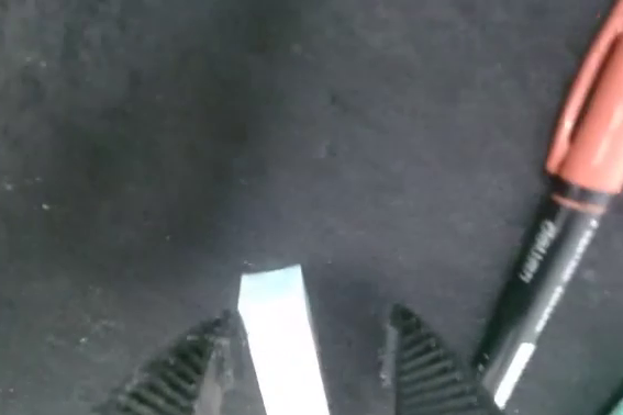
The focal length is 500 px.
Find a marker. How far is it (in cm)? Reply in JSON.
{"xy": [564, 236], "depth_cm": 10.7}
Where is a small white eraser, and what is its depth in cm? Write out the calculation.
Position in the image: (286, 374)
Edges: (257, 381), (318, 369)
Size in the image = √((318 - 257)² + (381 - 369)²) = 62 px
True size ≈ 1.5 cm
Depth = focal length × true size / size in the image = 500 × 1.5 / 62 = 12.1 cm
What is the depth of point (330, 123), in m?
0.109
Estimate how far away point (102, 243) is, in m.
0.123
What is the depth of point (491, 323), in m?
0.128
